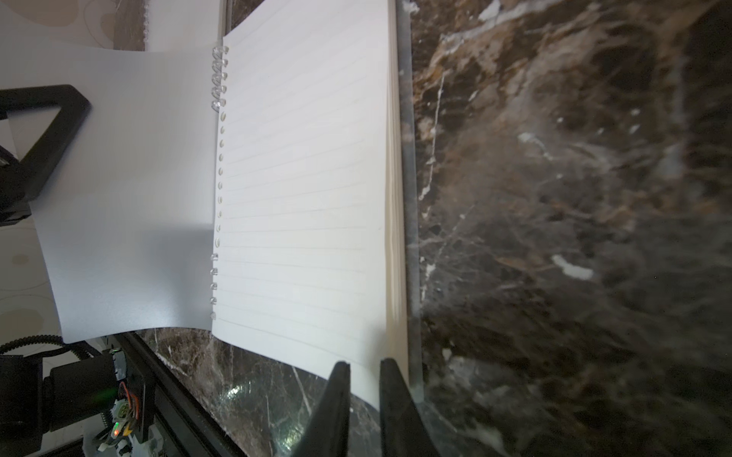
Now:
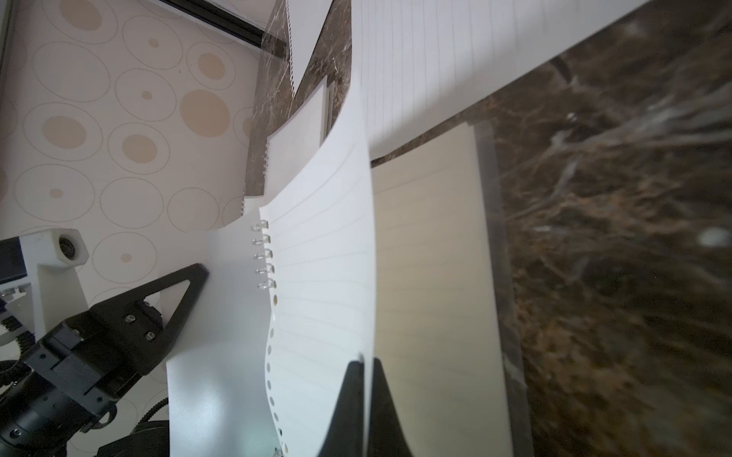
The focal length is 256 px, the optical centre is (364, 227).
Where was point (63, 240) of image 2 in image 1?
out of view
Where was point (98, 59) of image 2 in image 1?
out of view
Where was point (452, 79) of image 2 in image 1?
out of view
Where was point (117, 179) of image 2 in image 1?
out of view
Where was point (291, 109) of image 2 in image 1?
out of view
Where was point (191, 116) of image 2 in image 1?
out of view
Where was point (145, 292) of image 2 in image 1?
moved
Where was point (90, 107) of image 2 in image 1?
out of view
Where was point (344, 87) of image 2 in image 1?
out of view
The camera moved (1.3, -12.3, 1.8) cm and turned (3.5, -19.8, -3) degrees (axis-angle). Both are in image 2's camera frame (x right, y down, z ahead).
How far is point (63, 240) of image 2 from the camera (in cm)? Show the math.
Same point in image 1: out of view, so can't triangulate
Depth ≈ 21.3 cm
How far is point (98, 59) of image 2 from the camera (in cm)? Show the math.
Same point in image 1: out of view, so can't triangulate
Depth ≈ 52.1 cm
